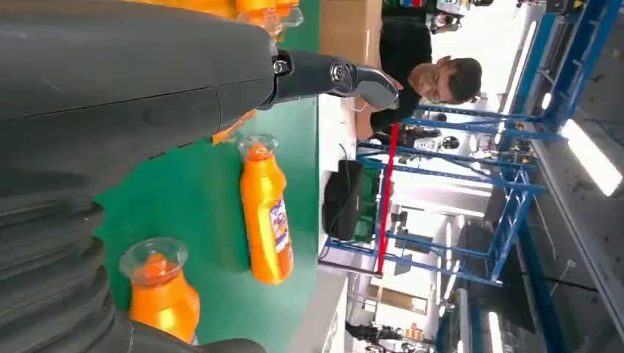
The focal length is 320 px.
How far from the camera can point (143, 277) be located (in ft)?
1.03

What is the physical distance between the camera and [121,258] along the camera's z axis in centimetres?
32.1

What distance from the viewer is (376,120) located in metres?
1.41

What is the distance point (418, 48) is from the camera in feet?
4.59

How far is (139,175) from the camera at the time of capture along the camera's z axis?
33.5 centimetres

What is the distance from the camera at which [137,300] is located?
320mm

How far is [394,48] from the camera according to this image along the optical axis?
140.7cm

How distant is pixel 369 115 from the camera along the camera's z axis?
1.36m

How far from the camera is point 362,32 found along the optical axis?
2.426ft
